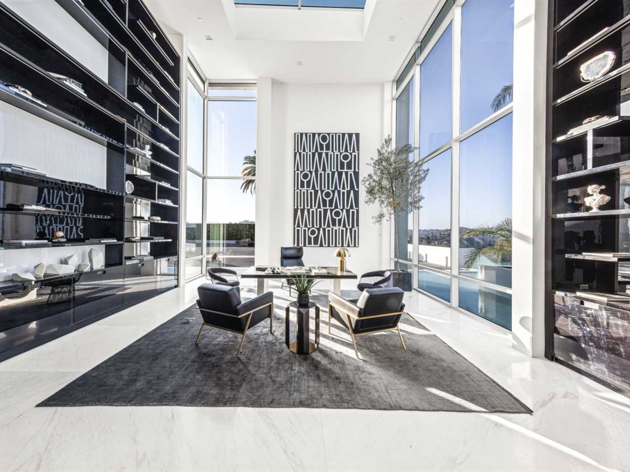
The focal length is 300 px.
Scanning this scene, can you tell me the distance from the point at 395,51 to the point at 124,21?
5.47m

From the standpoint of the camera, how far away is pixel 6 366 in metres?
2.73

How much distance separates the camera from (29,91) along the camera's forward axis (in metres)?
3.24

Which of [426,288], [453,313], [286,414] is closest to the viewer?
[286,414]

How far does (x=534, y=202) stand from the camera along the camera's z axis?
3307mm

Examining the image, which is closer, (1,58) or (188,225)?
(1,58)

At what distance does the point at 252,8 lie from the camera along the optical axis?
639 centimetres

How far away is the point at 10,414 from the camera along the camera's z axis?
204 centimetres

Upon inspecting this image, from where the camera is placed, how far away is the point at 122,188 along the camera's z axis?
15.4 ft

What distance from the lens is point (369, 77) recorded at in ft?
26.8

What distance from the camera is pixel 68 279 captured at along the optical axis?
3.65 metres

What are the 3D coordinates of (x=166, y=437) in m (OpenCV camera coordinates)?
(-0.95, 1.28, 1.87)

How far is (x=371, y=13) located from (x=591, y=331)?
6.19m

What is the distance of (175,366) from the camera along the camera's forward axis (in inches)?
112

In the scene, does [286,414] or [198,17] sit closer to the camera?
[286,414]

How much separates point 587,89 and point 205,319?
4.45 meters

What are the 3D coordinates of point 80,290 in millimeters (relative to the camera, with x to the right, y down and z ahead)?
(-3134, 733, 3850)

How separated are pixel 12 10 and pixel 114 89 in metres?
1.59

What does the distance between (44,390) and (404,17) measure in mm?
7577

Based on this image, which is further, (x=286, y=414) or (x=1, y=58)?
(x=1, y=58)

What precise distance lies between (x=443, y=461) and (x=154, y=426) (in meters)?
1.82

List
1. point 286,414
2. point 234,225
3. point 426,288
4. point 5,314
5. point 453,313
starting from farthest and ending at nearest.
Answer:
point 234,225 → point 426,288 → point 453,313 → point 5,314 → point 286,414

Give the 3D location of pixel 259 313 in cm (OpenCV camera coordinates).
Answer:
(-64, 88, 340)
